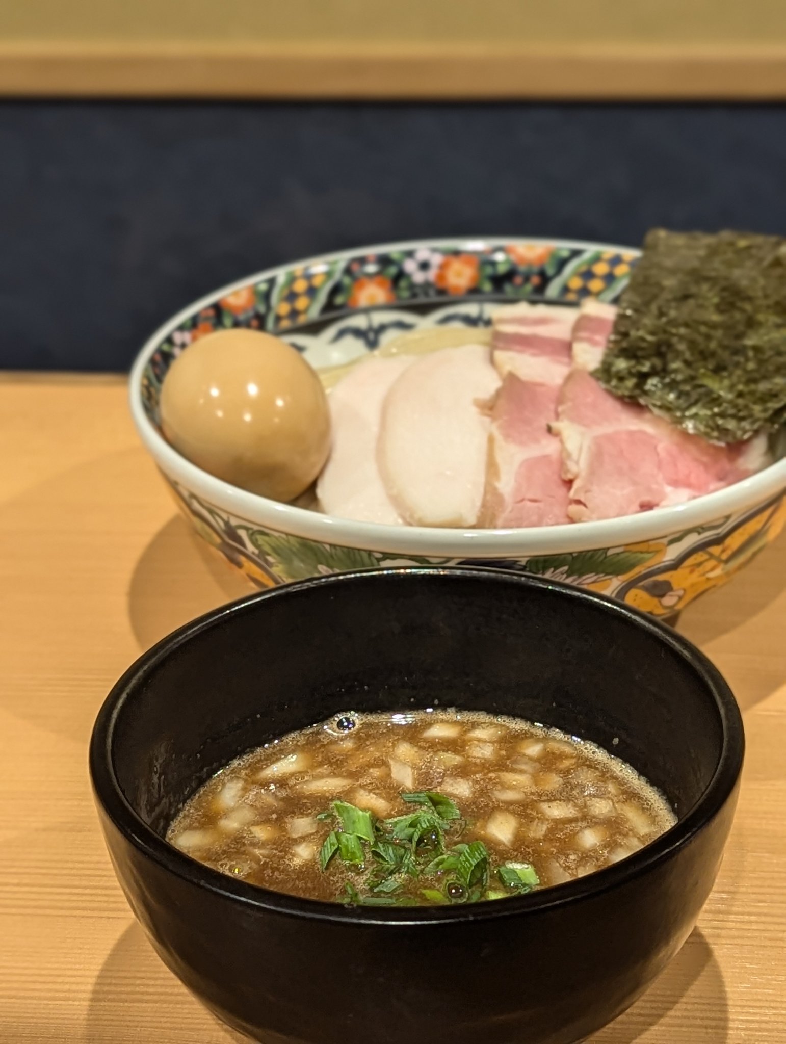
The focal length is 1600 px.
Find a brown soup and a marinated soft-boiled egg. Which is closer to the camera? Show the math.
Brown soup: at (418, 810), depth ~ 32.2 cm
Marinated soft-boiled egg: at (249, 412), depth ~ 41.4 cm
Compare the depths: 32.2 < 41.4
Closer: brown soup
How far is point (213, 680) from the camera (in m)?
0.330
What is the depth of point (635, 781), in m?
0.327
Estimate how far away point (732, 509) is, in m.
0.373
